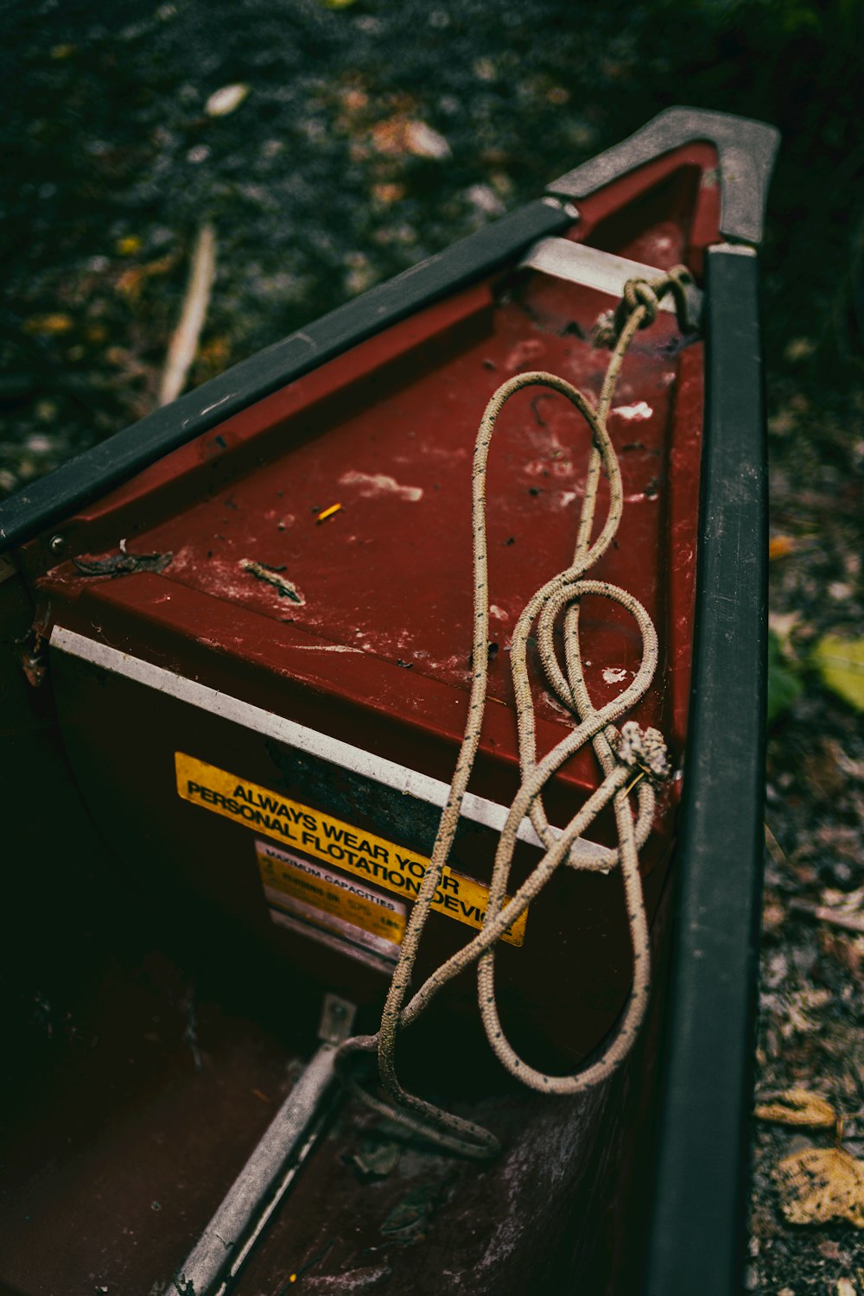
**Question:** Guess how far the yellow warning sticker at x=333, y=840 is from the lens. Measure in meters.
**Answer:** 0.572 m

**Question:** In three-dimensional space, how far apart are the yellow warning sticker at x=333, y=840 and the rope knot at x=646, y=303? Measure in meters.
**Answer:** 0.337 m

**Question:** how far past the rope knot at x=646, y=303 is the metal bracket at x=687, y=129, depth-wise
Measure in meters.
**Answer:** 0.211 m

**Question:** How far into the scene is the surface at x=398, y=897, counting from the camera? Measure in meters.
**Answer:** 0.572 m

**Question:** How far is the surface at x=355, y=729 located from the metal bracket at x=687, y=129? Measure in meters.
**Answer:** 0.574 m

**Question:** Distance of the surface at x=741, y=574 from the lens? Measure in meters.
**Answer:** 0.552 m

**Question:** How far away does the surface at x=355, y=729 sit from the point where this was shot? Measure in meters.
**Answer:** 0.536 m

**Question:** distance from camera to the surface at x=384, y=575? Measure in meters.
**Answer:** 0.593 m

